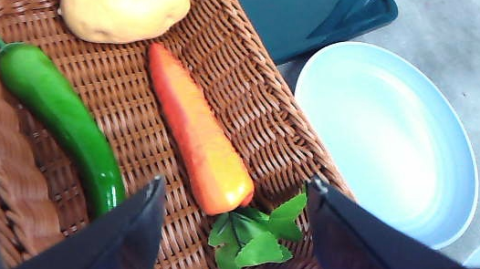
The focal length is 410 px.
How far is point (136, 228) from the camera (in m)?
0.089
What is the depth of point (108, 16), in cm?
27.5
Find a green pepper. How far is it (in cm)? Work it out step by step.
Pixel: (27, 74)
Opposite edges: (43, 123), (79, 99)
Size in pixels = √((79 - 43)² + (123 - 99)²) = 43 px
True size ≈ 2.6 cm
Distance = focal length · true size / size in pixels = 410 · 2.6 / 43 = 24.8 cm
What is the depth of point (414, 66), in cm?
47.4
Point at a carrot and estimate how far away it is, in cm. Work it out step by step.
Pixel: (200, 148)
Opposite edges: (173, 137), (215, 116)
Size in pixels = √((215 - 173)² + (137 - 116)²) = 47 px
True size ≈ 3.2 cm
Distance = focal length · true size / size in pixels = 410 · 3.2 / 47 = 27.9 cm
